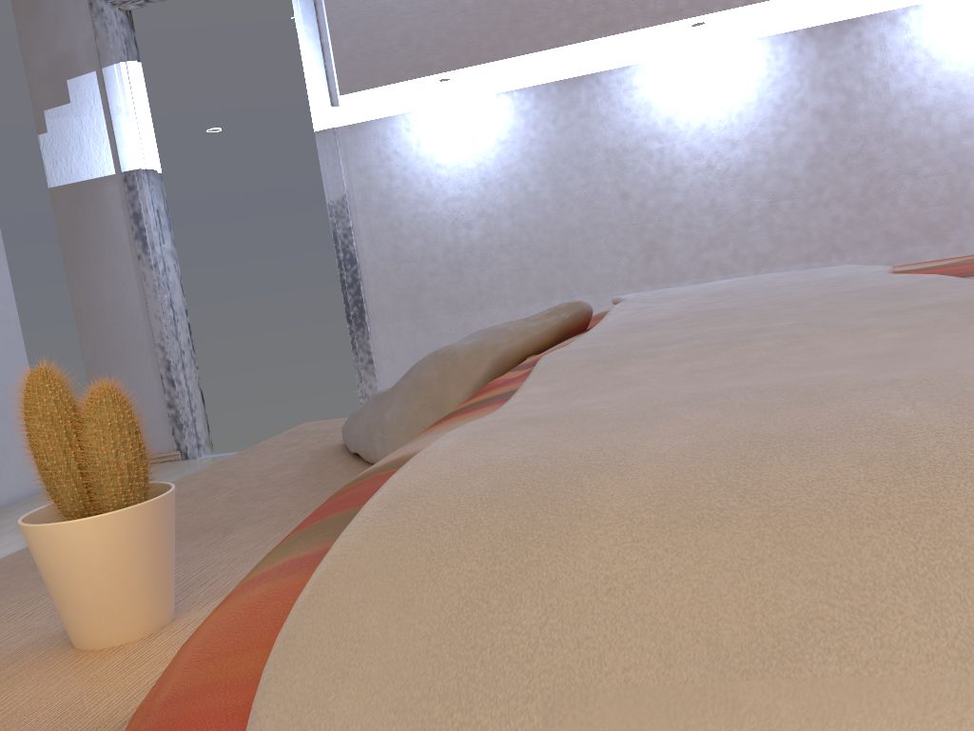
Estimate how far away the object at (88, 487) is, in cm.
83.5
